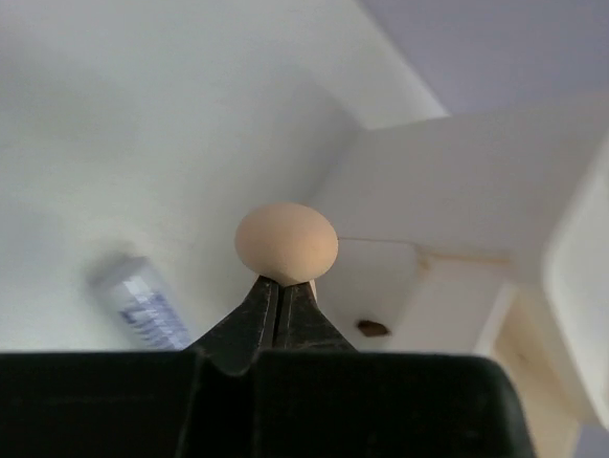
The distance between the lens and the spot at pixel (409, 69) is 59 cm.
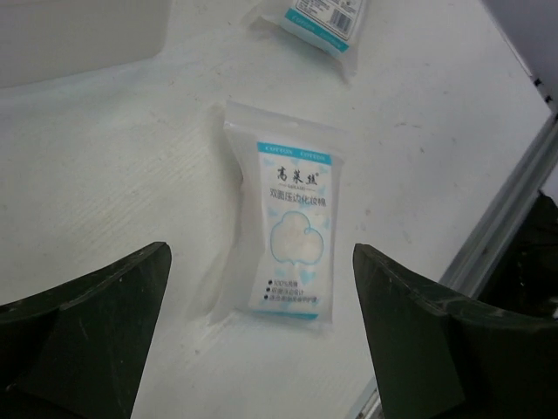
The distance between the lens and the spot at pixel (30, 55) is 20 cm.
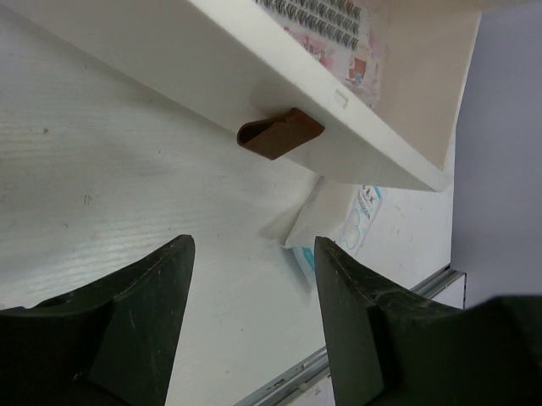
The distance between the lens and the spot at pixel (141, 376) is 9 cm.
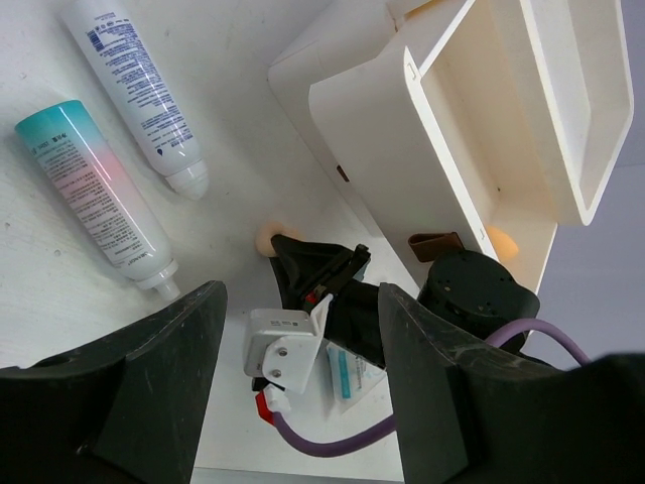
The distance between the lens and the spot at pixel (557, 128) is 32 cm.
